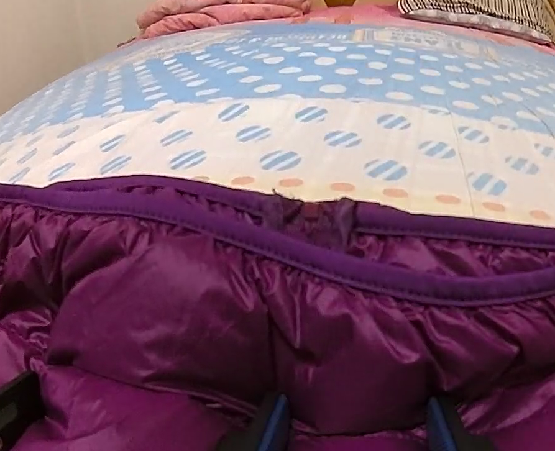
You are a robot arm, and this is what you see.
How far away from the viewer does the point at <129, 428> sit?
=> Maybe 84 mm.
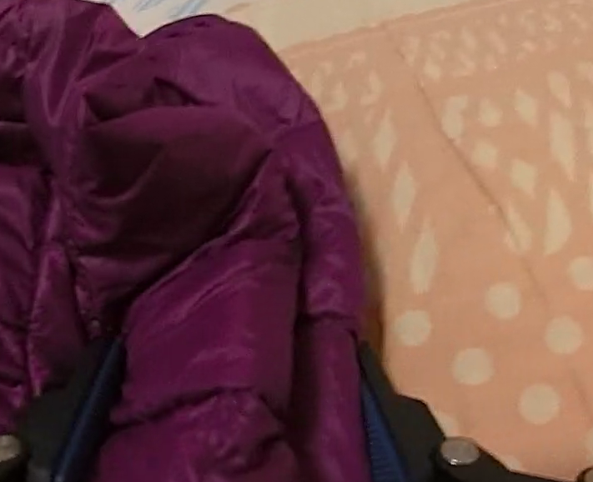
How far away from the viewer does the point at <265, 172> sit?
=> Maybe 115 mm.
